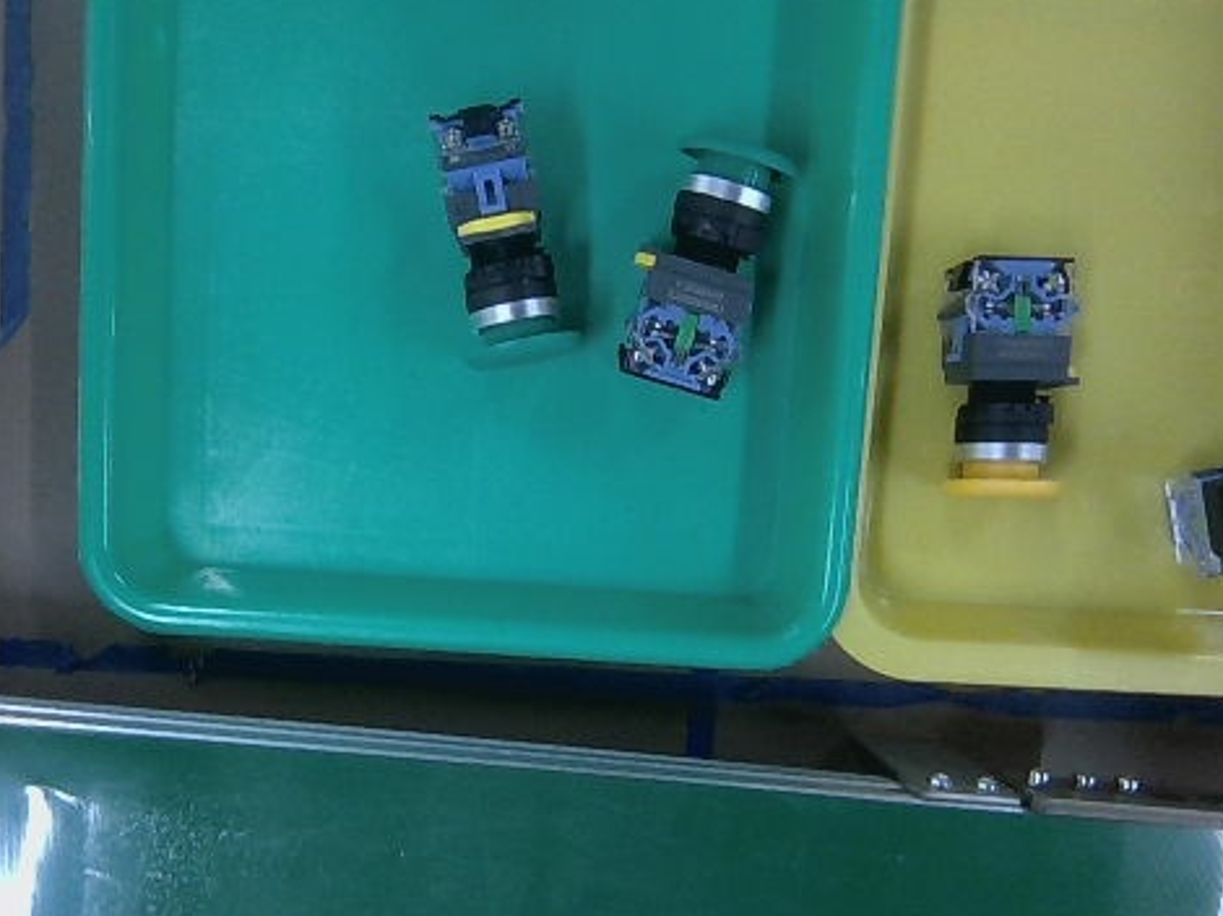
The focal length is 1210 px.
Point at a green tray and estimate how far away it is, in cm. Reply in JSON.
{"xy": [313, 467], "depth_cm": 41.3}
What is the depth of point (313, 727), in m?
0.374
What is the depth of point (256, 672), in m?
0.424
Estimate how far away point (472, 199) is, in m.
0.369
